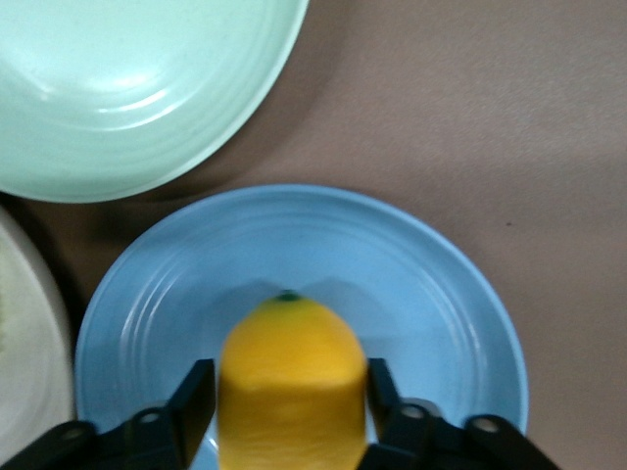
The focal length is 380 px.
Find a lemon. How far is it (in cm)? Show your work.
Pixel: (291, 376)
Edges: (218, 382), (366, 382)
Apparent size = 366 - 218 = 148 px
Real size: about 5.4 cm
Distance = focal length * real size / apparent size = 380 * 5.4 / 148 = 13.9 cm
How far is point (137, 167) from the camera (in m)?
0.16
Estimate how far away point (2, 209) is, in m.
0.18
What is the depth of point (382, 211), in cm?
16.0
